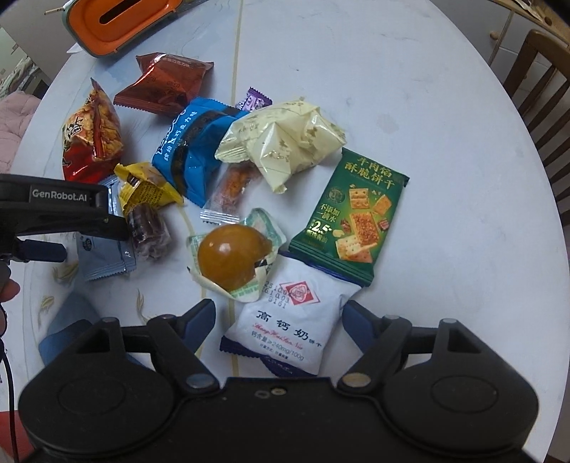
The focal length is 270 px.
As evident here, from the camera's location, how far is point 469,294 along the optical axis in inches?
5.91

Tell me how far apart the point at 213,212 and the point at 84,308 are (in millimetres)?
155

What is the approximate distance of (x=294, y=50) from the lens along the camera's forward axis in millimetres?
230

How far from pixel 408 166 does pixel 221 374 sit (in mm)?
203

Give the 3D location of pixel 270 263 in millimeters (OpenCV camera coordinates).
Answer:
(-6, 12, 155)

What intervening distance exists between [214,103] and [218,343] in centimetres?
18.1

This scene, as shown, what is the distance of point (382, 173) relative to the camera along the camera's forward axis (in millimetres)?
168

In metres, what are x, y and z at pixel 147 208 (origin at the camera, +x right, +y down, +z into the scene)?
(-0.094, -0.024, 0.170)

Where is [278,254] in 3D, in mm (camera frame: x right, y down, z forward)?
(-1, 8, 163)

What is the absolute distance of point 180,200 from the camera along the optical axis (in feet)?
0.637

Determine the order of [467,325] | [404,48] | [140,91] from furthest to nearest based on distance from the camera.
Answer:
[404,48]
[140,91]
[467,325]

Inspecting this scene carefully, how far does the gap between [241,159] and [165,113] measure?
0.105 m

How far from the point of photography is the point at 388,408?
45 mm

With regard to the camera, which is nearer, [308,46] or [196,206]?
[196,206]

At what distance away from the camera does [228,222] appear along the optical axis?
0.185 meters

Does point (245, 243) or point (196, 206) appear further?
point (196, 206)

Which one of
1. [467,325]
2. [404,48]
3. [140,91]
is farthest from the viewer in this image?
[404,48]

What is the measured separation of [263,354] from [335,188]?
0.115m

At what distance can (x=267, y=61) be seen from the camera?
0.230 metres

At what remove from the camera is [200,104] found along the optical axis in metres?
0.182

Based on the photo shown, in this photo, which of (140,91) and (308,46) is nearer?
(140,91)

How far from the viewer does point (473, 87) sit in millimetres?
191

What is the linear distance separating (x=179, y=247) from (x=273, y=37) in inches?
10.20
